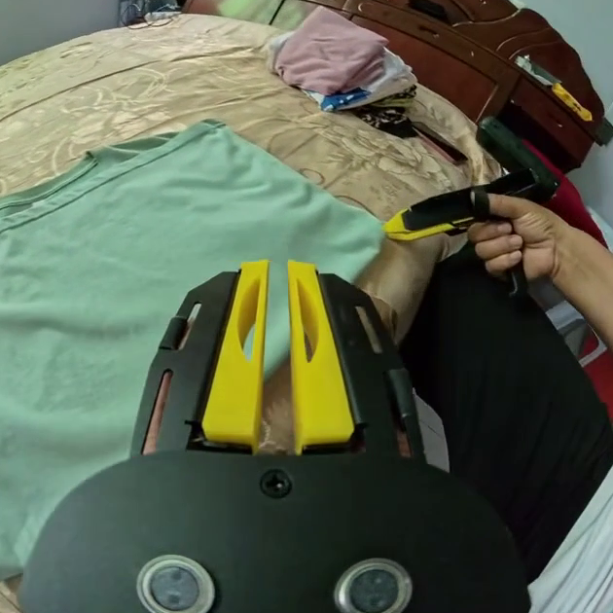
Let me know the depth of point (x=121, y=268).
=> approx. 10.1 in
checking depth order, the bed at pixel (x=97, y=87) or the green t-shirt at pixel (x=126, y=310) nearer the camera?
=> the green t-shirt
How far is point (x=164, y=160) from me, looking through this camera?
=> approx. 13.8 in
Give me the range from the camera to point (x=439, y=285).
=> approx. 16.8 in
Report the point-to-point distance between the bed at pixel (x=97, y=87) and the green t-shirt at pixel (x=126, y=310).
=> approx. 27.3 in
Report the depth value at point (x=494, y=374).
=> approx. 12.5 in
